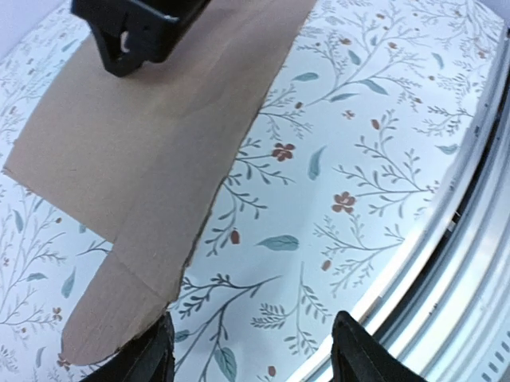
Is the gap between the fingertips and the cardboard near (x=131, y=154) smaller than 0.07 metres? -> no
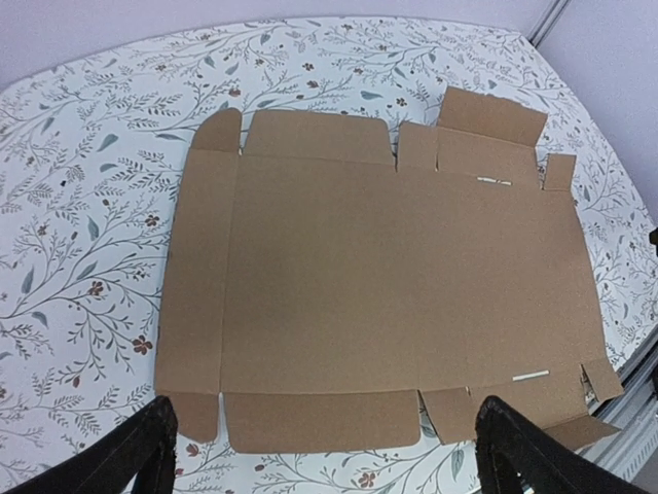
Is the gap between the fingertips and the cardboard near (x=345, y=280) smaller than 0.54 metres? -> yes
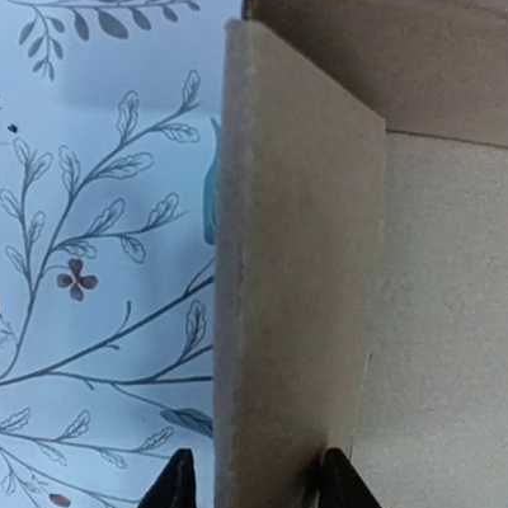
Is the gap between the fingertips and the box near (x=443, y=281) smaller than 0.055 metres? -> no
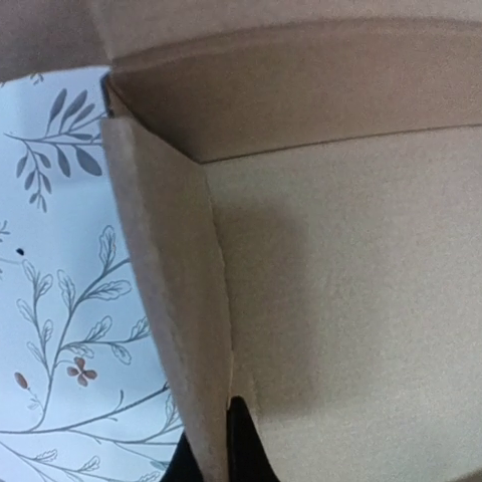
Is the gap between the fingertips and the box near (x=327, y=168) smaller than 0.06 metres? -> no
